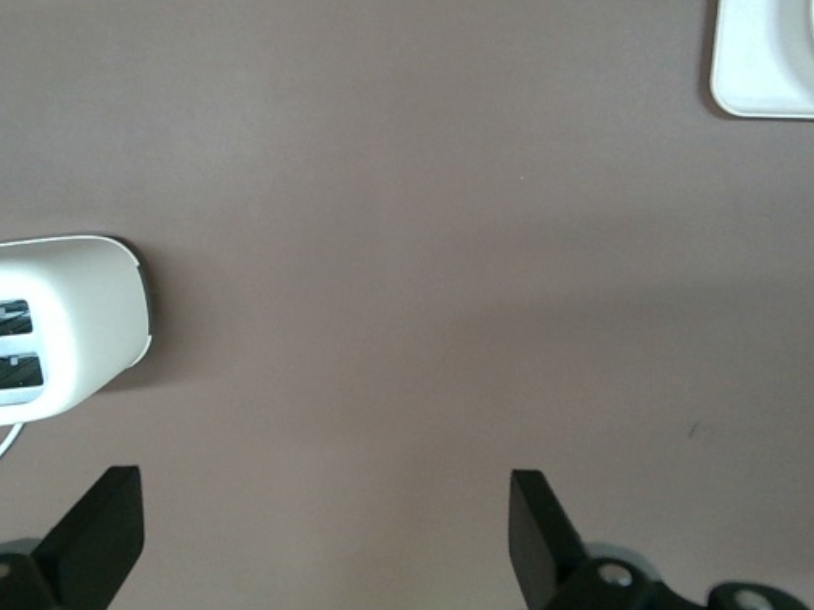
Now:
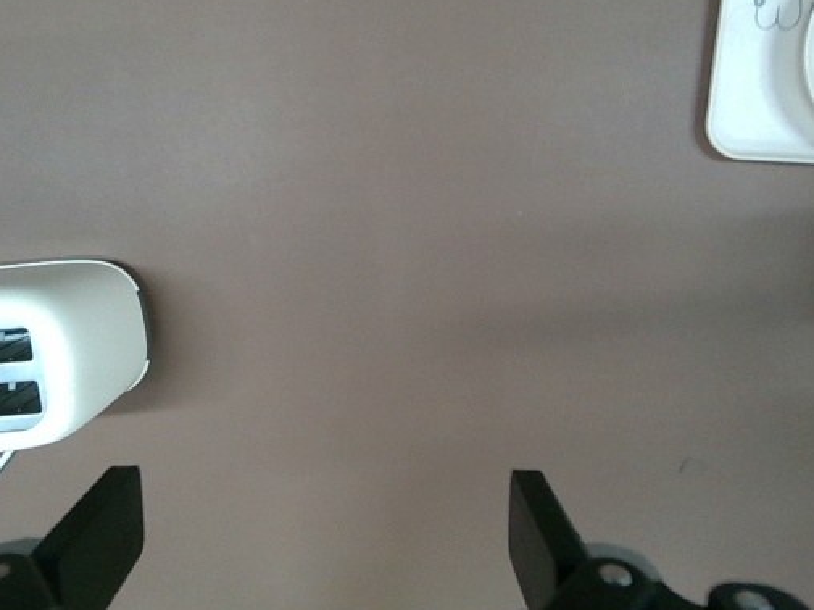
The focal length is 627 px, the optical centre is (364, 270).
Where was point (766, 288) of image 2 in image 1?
[774, 249]
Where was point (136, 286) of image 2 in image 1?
[136, 261]
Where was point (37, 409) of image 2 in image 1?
[39, 381]
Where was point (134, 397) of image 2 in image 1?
[137, 373]
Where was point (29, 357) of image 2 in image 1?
[29, 330]
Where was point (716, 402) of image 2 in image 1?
[725, 366]
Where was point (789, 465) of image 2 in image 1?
[799, 429]
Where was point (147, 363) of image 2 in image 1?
[150, 338]
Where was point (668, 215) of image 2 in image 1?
[673, 177]
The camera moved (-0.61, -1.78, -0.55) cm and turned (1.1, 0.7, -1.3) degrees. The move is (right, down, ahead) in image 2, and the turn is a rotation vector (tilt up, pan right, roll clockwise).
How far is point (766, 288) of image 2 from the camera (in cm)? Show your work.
In image 1: (774, 249)
Lens distortion: small
Without the rotation = (774, 249) rotated by (-1.1, -0.7, 1.3) degrees = (763, 270)
Parallax in y = 270 - 288 = -18 px
Pixels from centre = 270 - 270 = 0 px
Depth = (focal length · move down - pixels from centre · move ahead) / parallax = (627 · (-1.78) - 0 · (-0.55)) / (-18) = (-1116.06 - 0) / (-18) = -1116.06 / (-18) = 62.0 cm
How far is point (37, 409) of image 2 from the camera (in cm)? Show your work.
In image 1: (39, 381)
Lens distortion: small
Without the rotation = (39, 381) rotated by (-1.1, -0.7, 1.3) degrees = (25, 387)
Parallax in y = 387 - 409 = -22 px
Pixels from centre = 387 - 270 = 117 px
Depth = (focal length · move down - pixels from centre · move ahead) / parallax = (627 · (-1.78) - 117 · (-0.55)) / (-22) = (-1116.06 - (-64.35)) / (-22) = -1051.71 / (-22) = 47.8 cm
